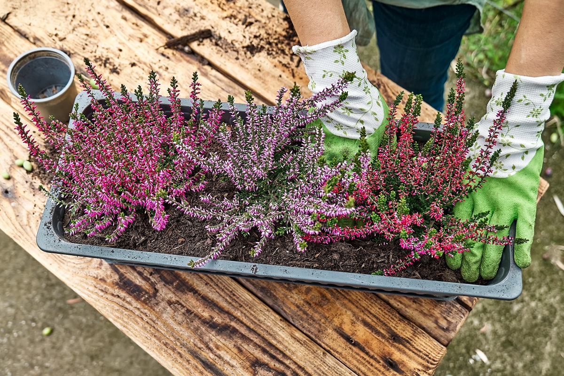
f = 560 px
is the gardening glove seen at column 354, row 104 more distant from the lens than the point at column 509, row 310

No.

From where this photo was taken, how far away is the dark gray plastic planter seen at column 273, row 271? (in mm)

626 mm.

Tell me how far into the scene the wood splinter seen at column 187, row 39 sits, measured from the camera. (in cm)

Approximately 82.5 cm.

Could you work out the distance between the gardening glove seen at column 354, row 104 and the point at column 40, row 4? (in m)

Best guess: 0.511 m.

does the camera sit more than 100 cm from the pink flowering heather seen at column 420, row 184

No.

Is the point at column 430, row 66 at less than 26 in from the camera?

No.

